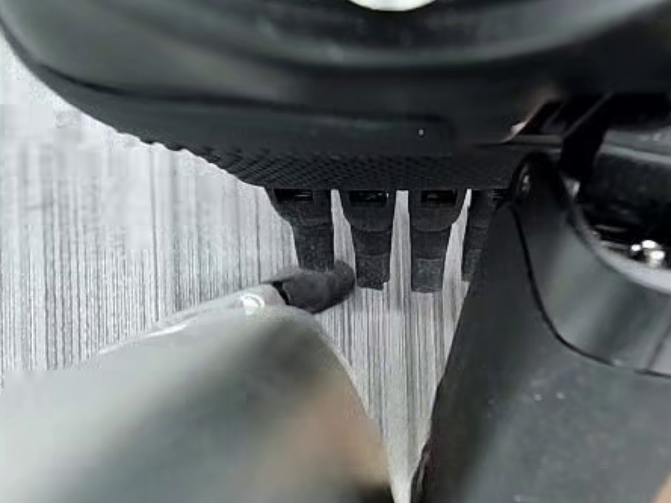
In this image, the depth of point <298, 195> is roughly 0.128 m.
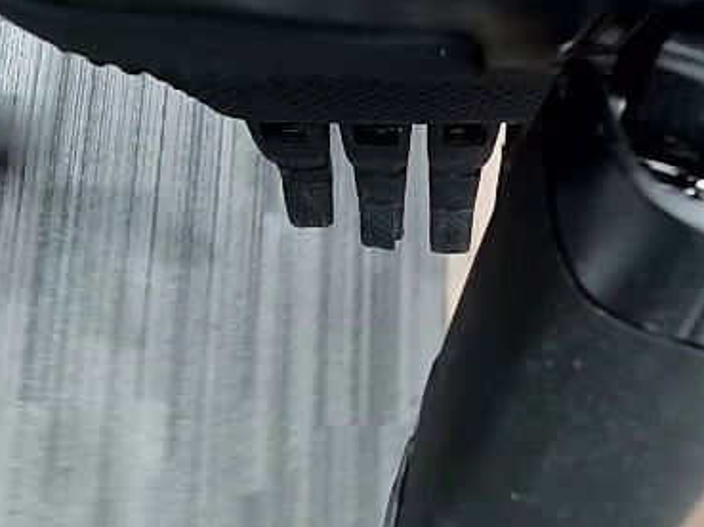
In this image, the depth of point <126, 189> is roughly 0.630 m.
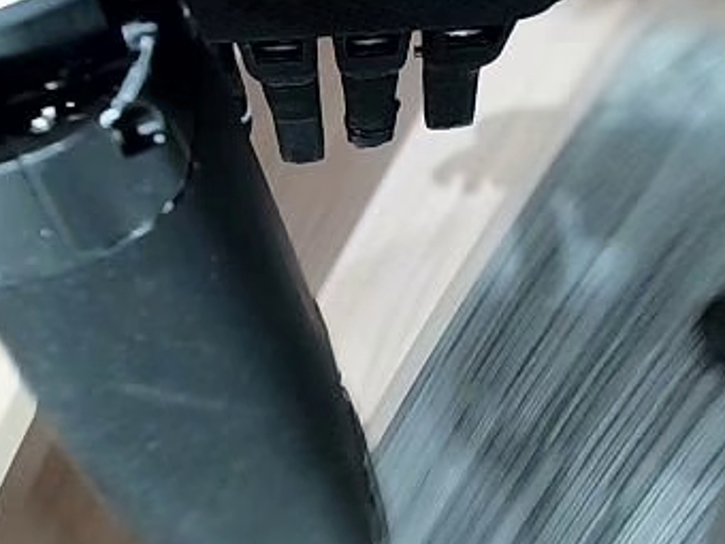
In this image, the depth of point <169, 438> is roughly 0.068 m.
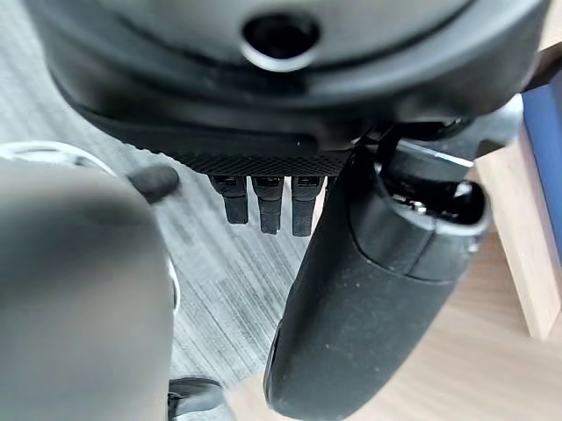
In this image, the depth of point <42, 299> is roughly 0.113 m.
